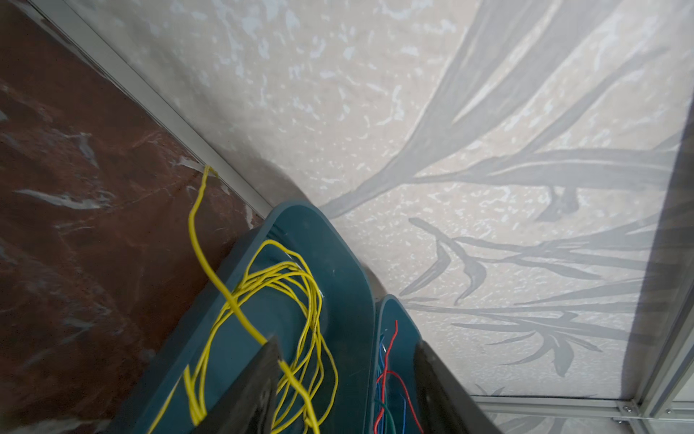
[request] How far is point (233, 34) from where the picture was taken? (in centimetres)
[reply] 18.3 centimetres
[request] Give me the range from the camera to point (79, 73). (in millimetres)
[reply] 162 millimetres
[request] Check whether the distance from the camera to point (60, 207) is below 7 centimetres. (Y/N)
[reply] N
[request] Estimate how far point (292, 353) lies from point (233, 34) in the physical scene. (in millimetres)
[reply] 258 millimetres
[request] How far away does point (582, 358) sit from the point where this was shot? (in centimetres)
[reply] 49.0 centimetres
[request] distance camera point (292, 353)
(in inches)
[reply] 9.2 inches
